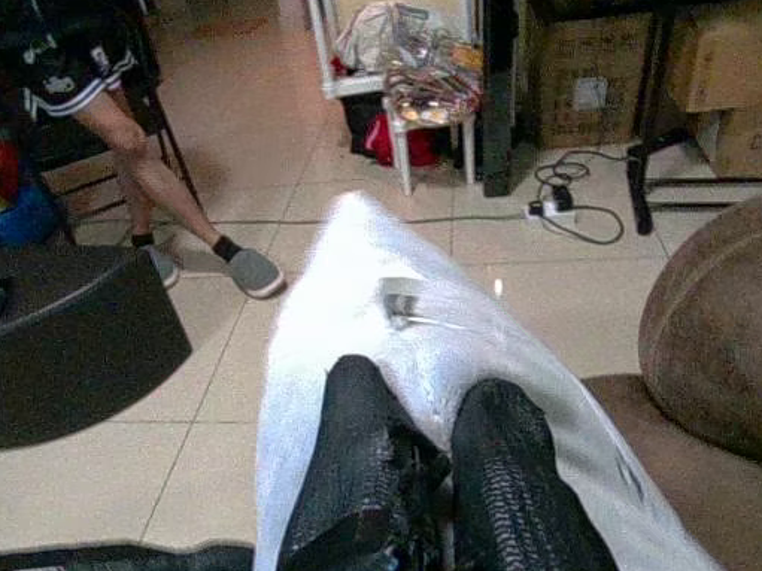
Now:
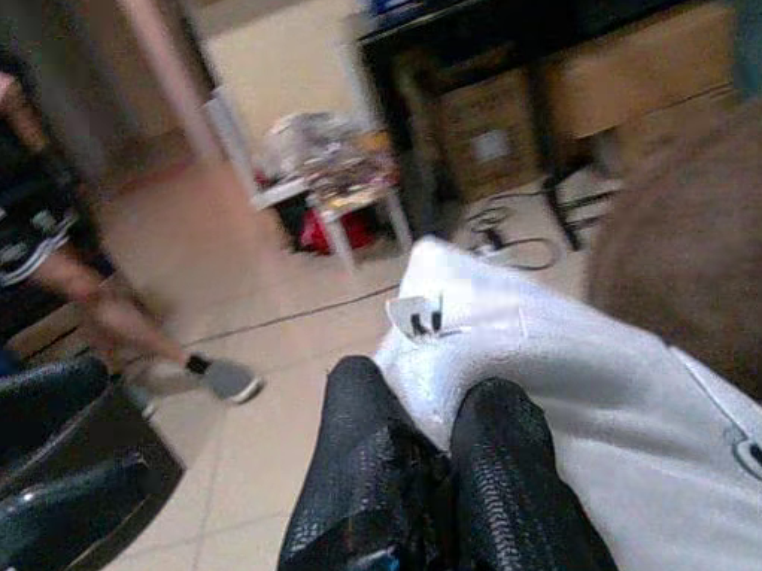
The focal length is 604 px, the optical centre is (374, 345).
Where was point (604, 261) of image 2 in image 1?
[675, 285]
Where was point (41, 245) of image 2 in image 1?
[90, 84]
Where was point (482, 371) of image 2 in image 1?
moved
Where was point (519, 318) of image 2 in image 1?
moved
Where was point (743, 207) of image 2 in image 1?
out of view
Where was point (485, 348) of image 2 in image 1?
moved
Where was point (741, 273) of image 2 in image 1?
out of view
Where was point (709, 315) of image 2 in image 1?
out of view
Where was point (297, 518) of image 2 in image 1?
on the gripper
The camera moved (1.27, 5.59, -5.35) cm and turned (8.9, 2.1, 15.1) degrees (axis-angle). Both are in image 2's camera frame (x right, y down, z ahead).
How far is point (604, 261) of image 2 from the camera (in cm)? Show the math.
Match in image 1: (675, 285)
Lens distortion: small
Corrected for the turn = (675, 285) rotated by (-8.9, -2.1, -15.1) degrees = (631, 307)
Shift in y = 307 - 261 = 46 px
Pixels from centre = 307 - 345 = -38 px
Depth = (focal length · move down - pixels from centre · move ahead) / shift = (604 · 5.59 - (-38) · (-5.35)) / 46 = (3376.36 - 203.3) / 46 = 3173.06 / 46 = 69.0 cm
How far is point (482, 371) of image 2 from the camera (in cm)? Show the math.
Match in image 1: it moved, so can't triangulate
Estimated depth ≈ 9.9 cm
